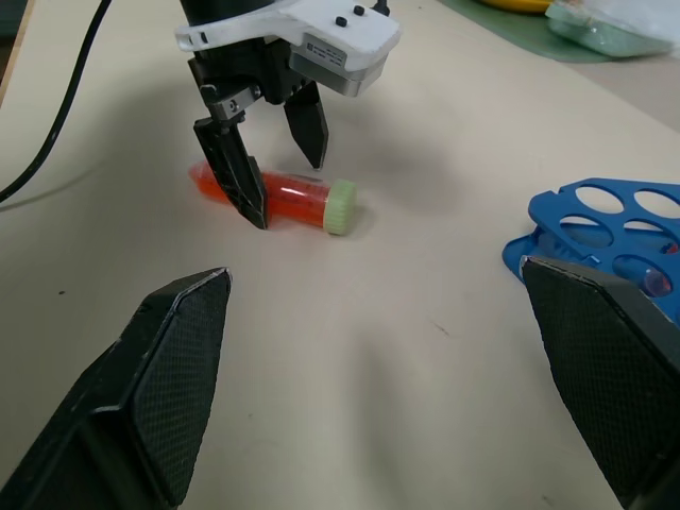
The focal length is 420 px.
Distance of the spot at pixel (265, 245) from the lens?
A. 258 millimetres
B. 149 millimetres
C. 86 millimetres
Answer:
A
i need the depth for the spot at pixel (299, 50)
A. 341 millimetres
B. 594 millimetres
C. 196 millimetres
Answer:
C
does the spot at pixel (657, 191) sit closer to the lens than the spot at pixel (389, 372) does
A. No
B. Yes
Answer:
A
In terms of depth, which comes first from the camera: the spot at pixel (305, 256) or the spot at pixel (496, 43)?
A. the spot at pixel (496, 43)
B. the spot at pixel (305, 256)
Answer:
B
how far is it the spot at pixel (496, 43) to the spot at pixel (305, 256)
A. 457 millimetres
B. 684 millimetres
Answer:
A
